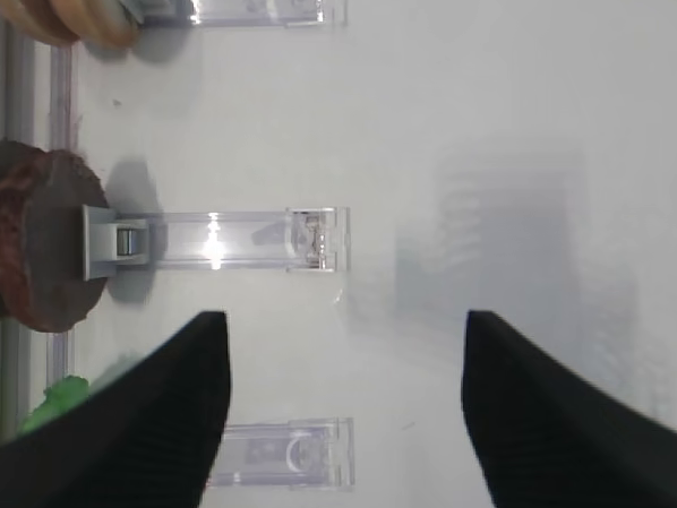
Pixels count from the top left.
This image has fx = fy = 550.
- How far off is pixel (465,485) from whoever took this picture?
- It's 330 millimetres away.
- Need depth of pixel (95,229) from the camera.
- Around 291 millimetres.
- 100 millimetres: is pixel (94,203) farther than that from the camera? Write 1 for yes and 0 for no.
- 1
